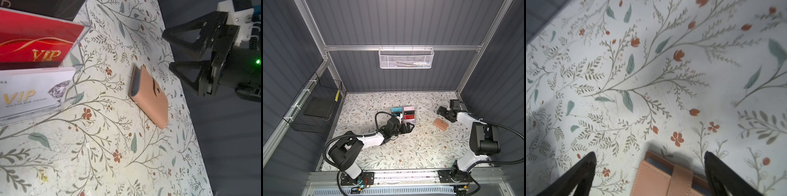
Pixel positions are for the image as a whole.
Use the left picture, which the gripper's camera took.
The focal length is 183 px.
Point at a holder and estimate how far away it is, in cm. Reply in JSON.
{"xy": [150, 97], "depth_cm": 33.8}
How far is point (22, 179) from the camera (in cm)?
16.5
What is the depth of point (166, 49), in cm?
52.4
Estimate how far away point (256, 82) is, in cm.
25.3
